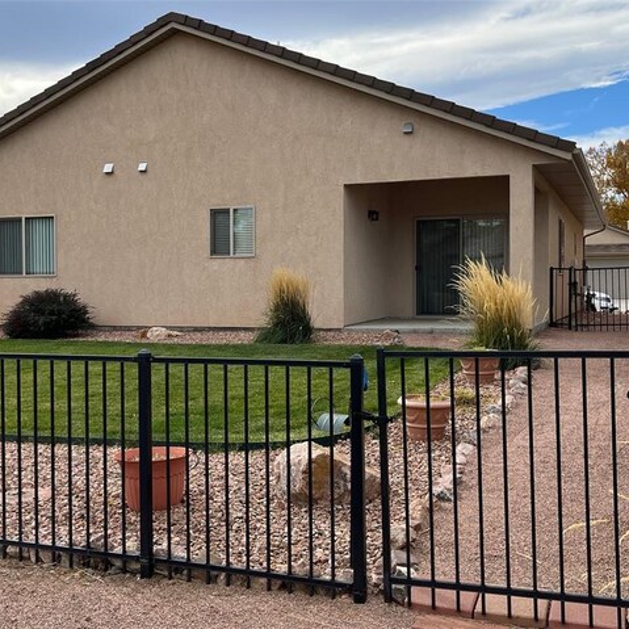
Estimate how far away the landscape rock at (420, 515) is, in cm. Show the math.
Opposite edges: (424, 495), (421, 530)
Real size ≈ 20.3 cm
Apparent size = √((424 − 421)² + (530 − 495)²) = 35 px
Focal length ≈ 800 px
Depth = focal length × real size / apparent size = 800 × 20.3 / 35 = 464.0 cm
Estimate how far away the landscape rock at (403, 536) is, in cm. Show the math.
Opposite edges: (390, 537), (416, 537)
Real size ≈ 13.6 cm
Apparent size = 416 − 390 = 26 px
Depth = focal length × real size / apparent size = 800 × 13.6 / 26 = 418.5 cm
